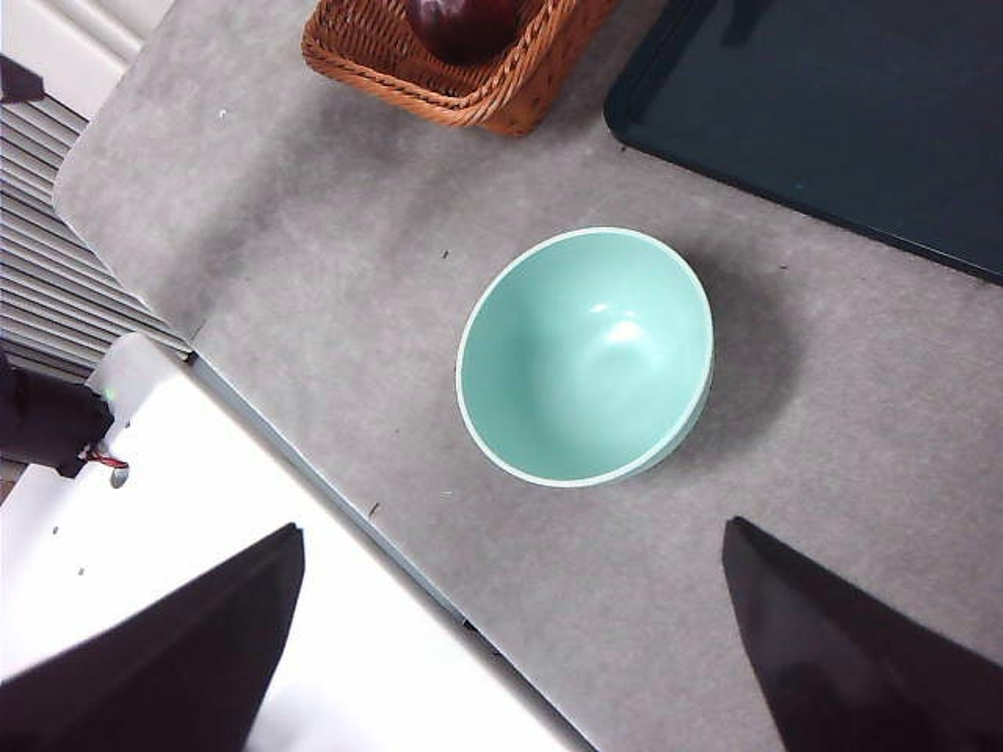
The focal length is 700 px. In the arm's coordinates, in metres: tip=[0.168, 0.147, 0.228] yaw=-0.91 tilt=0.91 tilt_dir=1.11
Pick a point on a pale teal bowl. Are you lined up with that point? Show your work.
Pale teal bowl: at (586, 356)
Going straight down, the gripper lands at: (758, 632)
Gap right in the image ~ -0.065 m
Gap up in the image ~ 0.134 m
Image right, in the arm's axes = (cos(yaw), sin(yaw)) = (cos(-0.91), sin(-0.91)) = (0.614, -0.790)
Image up, in the arm's axes = (-sin(yaw), cos(yaw)) = (0.790, 0.614)
Move = gap right * image right + gap up * image up = -0.065 * (0.614, -0.790) + 0.134 * (0.790, 0.614) = (0.066, 0.134) m
Target = tip + move = (0.168, 0.147) + (0.066, 0.134) = (0.234, 0.281) m
Distance to move = sqrt(0.066**2 + 0.134**2) = 0.149 m
Lined up (within 0.02 m)? 0.149 >= 0.02, so no
